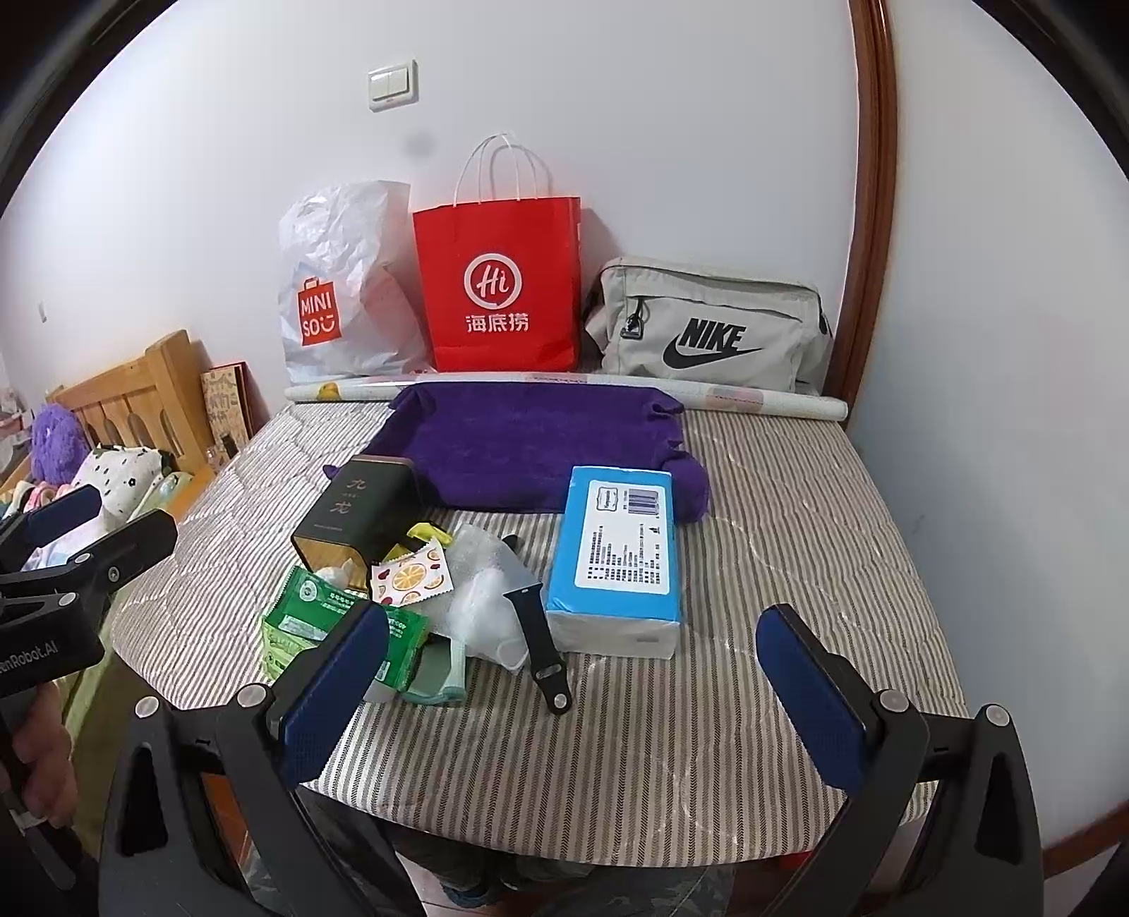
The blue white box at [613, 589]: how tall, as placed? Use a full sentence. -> As it sits, the blue white box at [613, 589] is 0.062 metres tall.
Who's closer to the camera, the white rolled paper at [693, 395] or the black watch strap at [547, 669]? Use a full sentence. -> Comparing the white rolled paper at [693, 395] with the black watch strap at [547, 669], the nearer to the camera is the black watch strap.
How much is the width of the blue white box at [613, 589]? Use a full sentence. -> The blue white box at [613, 589] is approximately 0.087 metres in width.
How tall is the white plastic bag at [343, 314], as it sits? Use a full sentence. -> The white plastic bag at [343, 314] rises 0.318 metres from the work surface.
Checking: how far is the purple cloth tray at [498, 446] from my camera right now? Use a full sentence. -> The estimated depth of the purple cloth tray at [498, 446] from the camera is 0.507 metres.
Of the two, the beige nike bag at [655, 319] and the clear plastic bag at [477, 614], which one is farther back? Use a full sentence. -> Between the beige nike bag at [655, 319] and the clear plastic bag at [477, 614], the one lying at greater depth is the beige nike bag.
